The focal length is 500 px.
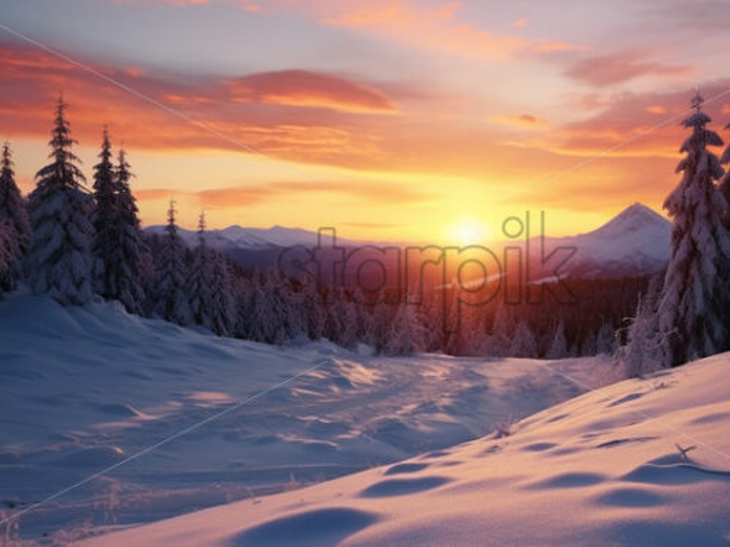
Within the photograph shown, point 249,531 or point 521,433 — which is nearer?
point 249,531

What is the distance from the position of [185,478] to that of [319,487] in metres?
4.86

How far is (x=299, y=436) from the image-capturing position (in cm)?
1261

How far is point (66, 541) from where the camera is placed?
488cm

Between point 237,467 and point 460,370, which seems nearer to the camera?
point 237,467

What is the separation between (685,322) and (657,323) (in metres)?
2.00

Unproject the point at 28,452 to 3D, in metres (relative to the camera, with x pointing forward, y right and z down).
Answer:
(10.44, -6.31, 3.42)

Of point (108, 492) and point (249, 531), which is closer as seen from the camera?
point (249, 531)

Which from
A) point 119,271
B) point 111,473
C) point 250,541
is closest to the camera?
point 250,541

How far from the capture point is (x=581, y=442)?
191 inches

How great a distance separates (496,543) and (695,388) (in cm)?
545

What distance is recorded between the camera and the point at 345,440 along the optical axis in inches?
486

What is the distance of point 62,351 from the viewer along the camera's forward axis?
20.8 m

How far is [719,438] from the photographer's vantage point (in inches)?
142

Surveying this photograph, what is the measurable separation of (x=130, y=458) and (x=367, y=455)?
4.69 metres

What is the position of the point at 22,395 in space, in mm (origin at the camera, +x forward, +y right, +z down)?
(14809, -9100, 3304)

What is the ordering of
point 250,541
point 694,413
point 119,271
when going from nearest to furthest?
point 250,541
point 694,413
point 119,271

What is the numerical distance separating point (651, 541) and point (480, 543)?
808mm

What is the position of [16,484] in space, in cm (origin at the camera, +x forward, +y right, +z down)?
(873, -545, 337)

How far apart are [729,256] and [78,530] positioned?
871 inches

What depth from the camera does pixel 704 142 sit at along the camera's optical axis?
18.8m

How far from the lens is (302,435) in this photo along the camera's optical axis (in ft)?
42.0

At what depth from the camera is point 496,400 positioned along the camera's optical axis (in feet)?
64.3
